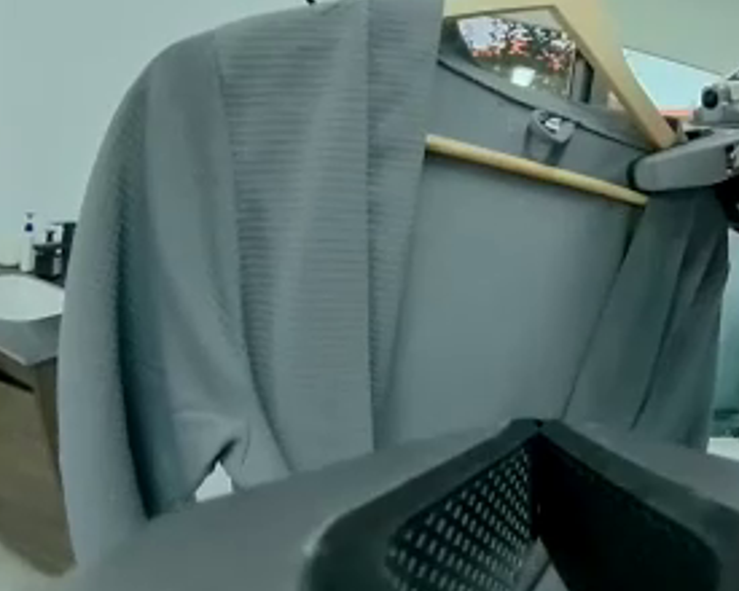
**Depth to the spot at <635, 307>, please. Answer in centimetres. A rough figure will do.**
~25 cm

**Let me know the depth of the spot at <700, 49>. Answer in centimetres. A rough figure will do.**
~84 cm

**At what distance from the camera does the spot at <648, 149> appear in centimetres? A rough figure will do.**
~23 cm

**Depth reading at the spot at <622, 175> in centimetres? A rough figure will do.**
~24 cm

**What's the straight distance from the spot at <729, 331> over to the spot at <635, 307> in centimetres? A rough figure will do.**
~150 cm

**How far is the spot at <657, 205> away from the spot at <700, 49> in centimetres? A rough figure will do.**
~123 cm

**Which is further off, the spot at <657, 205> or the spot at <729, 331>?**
the spot at <729, 331>

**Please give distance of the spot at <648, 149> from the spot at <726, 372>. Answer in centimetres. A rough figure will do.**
~160 cm

